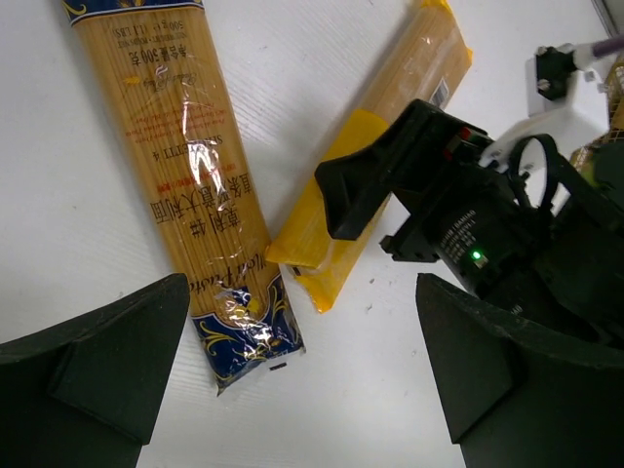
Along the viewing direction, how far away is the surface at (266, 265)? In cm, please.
That's 28.4cm.
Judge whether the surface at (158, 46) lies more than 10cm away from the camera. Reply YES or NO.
YES.
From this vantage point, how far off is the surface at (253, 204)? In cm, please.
Estimated at 27.5cm.
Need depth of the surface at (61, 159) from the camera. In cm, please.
It's about 22.9cm away.
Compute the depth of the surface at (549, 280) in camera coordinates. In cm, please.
Somewhere near 17.1cm.
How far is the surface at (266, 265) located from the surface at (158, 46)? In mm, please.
Roughly 158mm in a straight line.
